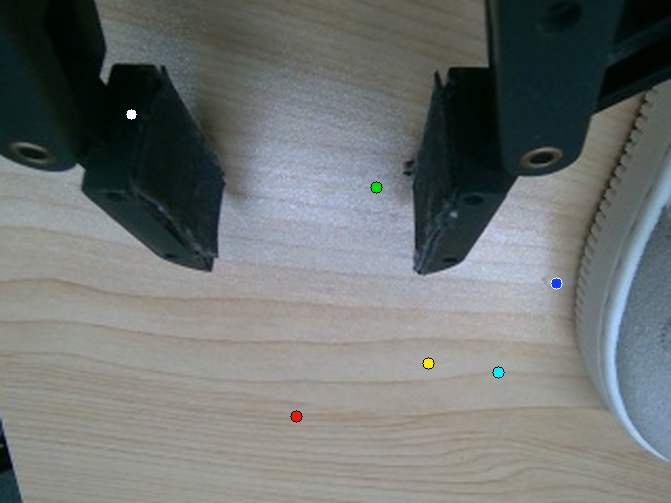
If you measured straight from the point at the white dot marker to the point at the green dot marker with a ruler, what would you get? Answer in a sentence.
The Euclidean distance from the point at the white dot marker to the point at the green dot marker measures 5.8cm.

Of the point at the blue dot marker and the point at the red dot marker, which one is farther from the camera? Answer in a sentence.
Depth comparison of the point at the red dot marker and the point at the blue dot marker: the farther is the point at the red dot marker.

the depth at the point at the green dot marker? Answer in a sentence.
The camera sees the point at the green dot marker at a depth of 11.1cm.

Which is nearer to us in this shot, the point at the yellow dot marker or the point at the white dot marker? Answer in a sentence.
Between the point at the yellow dot marker and the point at the white dot marker, the one more in the foreground is the point at the white dot marker.

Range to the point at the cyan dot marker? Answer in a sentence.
The range from the camera to the point at the cyan dot marker is 13.8cm.

